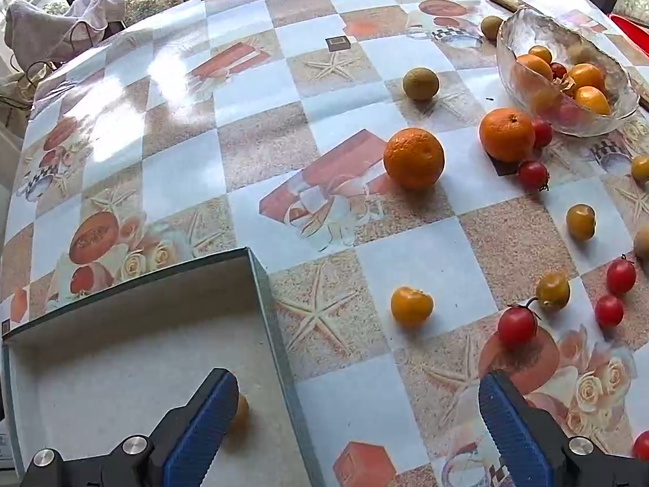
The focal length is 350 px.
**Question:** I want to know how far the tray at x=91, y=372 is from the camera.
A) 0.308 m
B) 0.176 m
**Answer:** B

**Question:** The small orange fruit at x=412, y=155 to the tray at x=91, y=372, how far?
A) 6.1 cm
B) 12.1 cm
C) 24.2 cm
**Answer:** C

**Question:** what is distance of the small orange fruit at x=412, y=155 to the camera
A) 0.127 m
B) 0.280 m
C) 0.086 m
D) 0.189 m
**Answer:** D

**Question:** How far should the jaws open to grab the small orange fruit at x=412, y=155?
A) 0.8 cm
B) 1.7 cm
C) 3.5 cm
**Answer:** C

